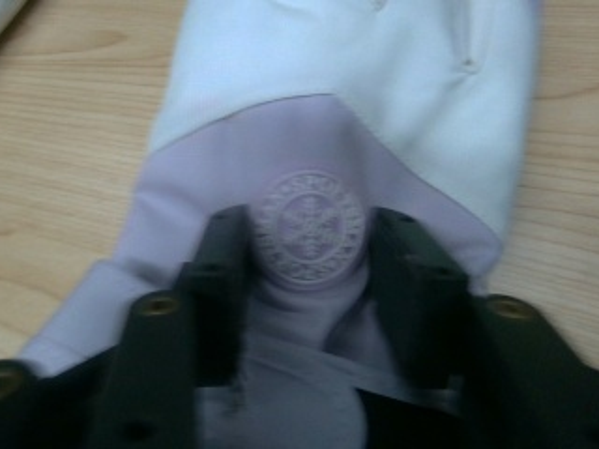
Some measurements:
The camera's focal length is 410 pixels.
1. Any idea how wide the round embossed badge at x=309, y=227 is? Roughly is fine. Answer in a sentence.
The span of the round embossed badge at x=309, y=227 from edge to edge is 3 centimeters.
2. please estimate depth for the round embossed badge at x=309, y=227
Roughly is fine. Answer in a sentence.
In this image, the depth of the round embossed badge at x=309, y=227 is roughly 9 centimeters.
